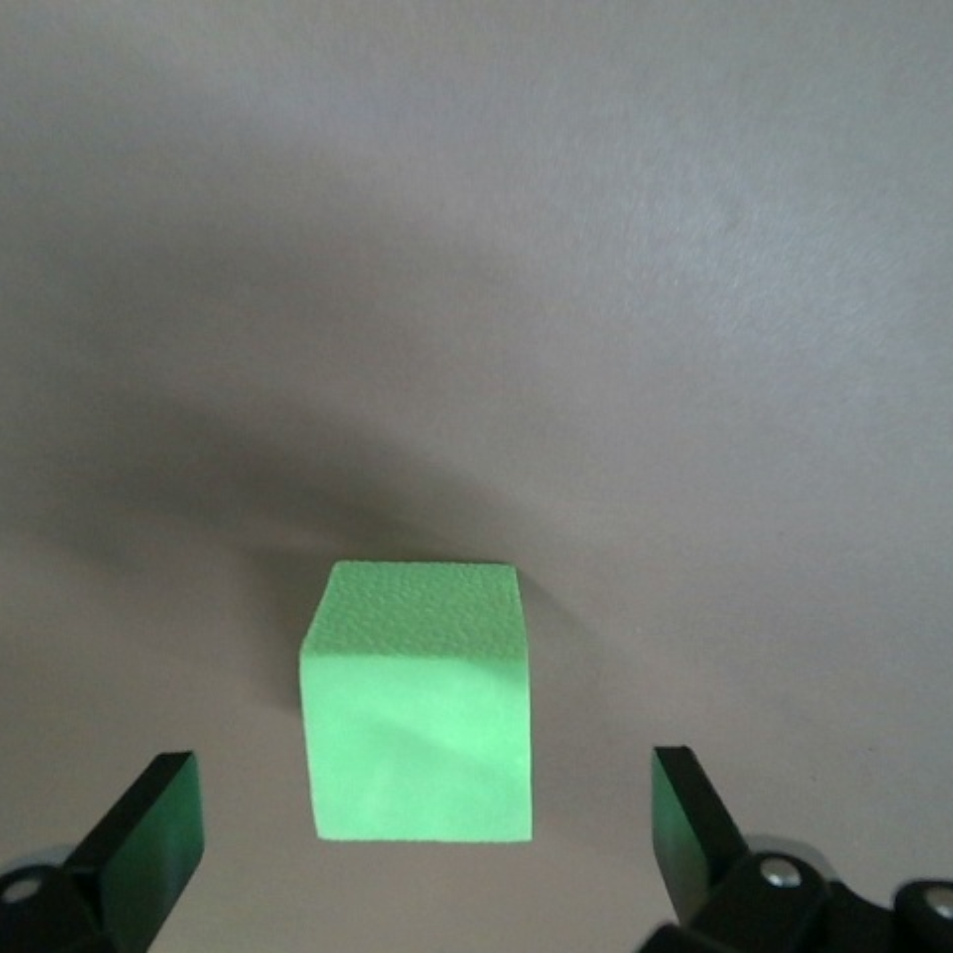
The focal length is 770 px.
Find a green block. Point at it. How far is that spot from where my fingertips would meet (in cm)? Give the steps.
Where the fingertips would meet: pixel (428, 759), depth ≈ 16.4 cm
Green block: pixel (415, 650), depth ≈ 18.7 cm
Ahead = object depth - fingertip depth = 18.7 - 16.4 = 2.3 cm
Right of the fingertips ≈ -0.5 cm
Down from the fingertips ≈ -1.8 cm
Distance = √(ahead² + right² + down²) = √(2.3² + (-0.5)² + (-1.8)²) = 3.0 cm
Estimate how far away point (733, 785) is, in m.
0.269
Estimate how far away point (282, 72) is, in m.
0.201
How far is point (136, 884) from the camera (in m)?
0.120
